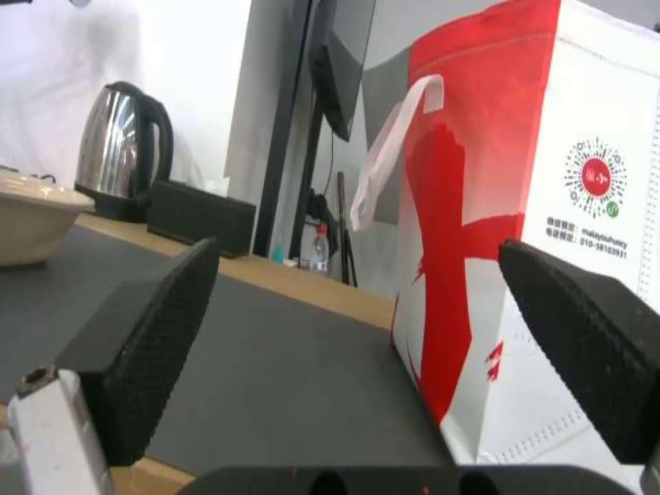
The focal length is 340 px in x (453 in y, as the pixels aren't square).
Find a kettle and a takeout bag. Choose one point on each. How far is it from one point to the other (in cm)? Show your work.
Kettle: pixel (115, 174), depth ≈ 77.2 cm
Takeout bag: pixel (523, 129), depth ≈ 27.9 cm
Gap across the image ≈ 66.2 cm
Depth gap = 77.2 - 27.9 = 49.3 cm
Straight-line distance = √(gap across the image² + depth gap²) = √(66.2² + 49.3²) = 82.5 cm
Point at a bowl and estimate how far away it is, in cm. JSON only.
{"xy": [40, 210], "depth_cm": 36.6}
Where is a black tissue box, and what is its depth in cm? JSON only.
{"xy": [184, 214], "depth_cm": 76.6}
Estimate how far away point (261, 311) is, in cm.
52.9
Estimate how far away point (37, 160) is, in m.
0.91
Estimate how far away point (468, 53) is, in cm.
31.3
